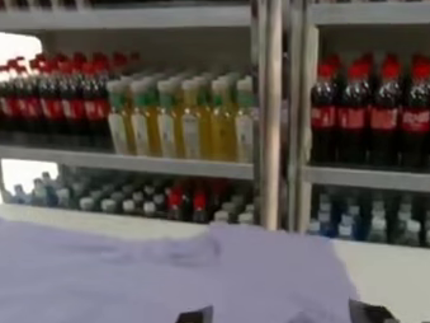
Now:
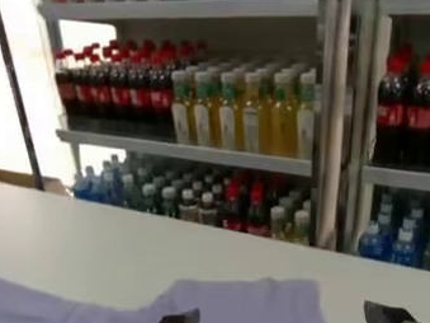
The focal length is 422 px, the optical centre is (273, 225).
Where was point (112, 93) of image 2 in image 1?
[42, 105]
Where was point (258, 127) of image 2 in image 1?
[198, 134]
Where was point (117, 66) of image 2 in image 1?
[46, 78]
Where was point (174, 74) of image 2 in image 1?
[108, 84]
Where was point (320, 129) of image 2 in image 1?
[258, 133]
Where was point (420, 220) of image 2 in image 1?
[357, 216]
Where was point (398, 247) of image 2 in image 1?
hidden
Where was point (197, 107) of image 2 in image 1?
[134, 117]
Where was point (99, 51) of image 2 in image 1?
[25, 63]
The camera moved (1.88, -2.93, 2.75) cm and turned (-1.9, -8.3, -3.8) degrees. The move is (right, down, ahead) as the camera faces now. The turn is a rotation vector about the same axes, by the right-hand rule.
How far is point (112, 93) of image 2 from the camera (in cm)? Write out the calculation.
Same point in image 1: (42, 105)
Lens distortion: small
Corrected for the turn = (42, 105) rotated by (1.9, 8.3, 3.8) degrees = (122, 86)
Parallax in x = 122 - 112 = 10 px
Pixels from centre = 122 - 273 = -151 px
Depth = (focal length × move right - pixels from centre × move ahead) / parallax = (422 × 1.88 - (-151) × 2.75) / 10 = (793.36 - (-415.25)) / 10 = 1208.61 / 10 = 120.9 cm
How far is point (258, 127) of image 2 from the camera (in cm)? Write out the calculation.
Same point in image 1: (198, 134)
Lens distortion: small
Corrected for the turn = (198, 134) rotated by (1.9, 8.3, 3.8) degrees = (266, 118)
Parallax in y = 118 - 127 = -9 px, too small to triangulate
Depth by eye ≈ 105.4 cm
